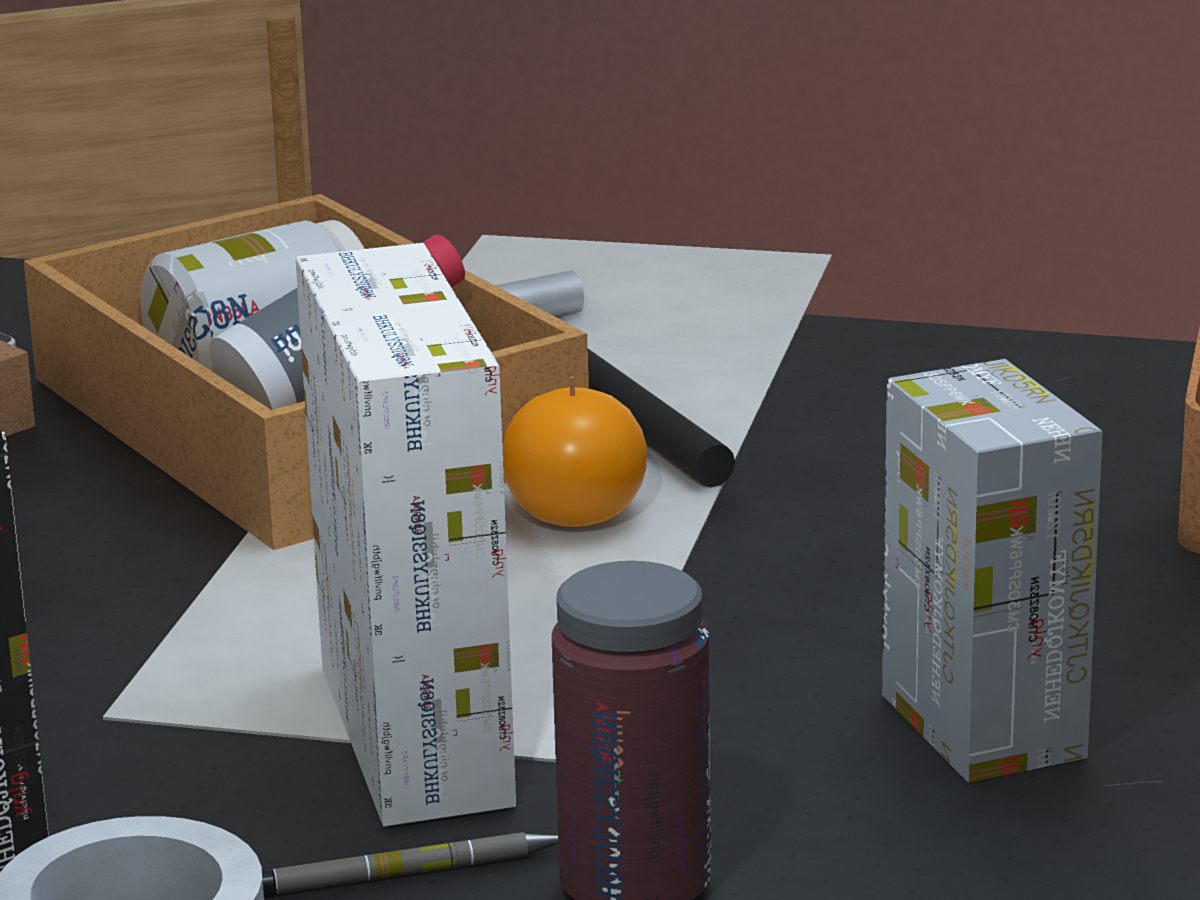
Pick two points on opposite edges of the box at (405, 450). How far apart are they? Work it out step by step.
Physical size ≈ 26.2 cm
Edge pixels: (392, 246), (430, 819)
Size in the image = √((430 − 392)² + (819 − 246)²) = 574 px
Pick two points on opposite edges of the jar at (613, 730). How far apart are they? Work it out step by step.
Physical size ≈ 6.4 cm
Edge pixels: (554, 731), (709, 729)
Size in the image = √((709 − 554)² + (731 − 729)²) = 155 px
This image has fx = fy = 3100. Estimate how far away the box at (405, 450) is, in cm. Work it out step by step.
Depth = focal length × physical size ÷ size in the image = 3100 × 26.2 ÷ 574 = 141.5 cm
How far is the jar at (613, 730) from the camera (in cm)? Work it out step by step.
Depth = focal length × physical size ÷ size in the image = 3100 × 6.4 ÷ 155 = 128.0 cm
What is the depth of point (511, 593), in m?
1.57
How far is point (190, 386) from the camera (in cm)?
166.6
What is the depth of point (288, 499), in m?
1.62
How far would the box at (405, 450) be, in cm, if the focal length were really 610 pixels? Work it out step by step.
Depth = focal length × physical size ÷ size in the image = 610 × 26.2 ÷ 574 = 27.8 cm
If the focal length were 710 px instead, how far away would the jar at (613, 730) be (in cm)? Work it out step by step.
Depth = focal length × physical size ÷ size in the image = 710 × 6.4 ÷ 155 = 29.3 cm
